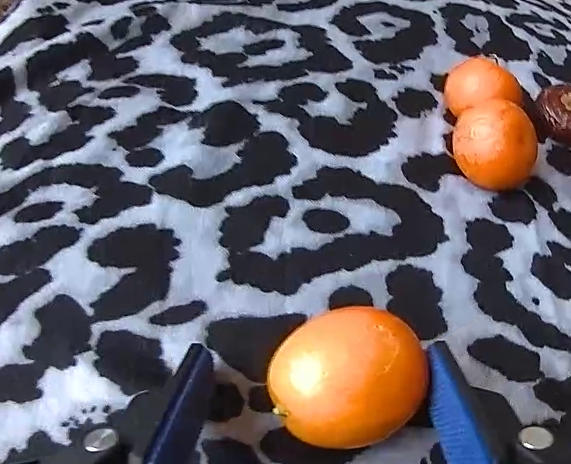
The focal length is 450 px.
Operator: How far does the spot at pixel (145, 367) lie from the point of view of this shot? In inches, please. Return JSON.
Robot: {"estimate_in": 4.9}
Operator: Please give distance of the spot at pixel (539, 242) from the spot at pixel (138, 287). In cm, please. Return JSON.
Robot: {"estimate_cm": 15.6}
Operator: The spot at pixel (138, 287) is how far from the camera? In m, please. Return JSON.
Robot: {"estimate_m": 0.143}
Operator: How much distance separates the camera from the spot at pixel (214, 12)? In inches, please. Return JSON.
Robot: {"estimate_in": 9.7}
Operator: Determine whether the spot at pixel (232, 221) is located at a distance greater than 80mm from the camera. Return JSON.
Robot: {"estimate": true}
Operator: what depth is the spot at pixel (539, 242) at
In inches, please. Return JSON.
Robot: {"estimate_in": 6.4}
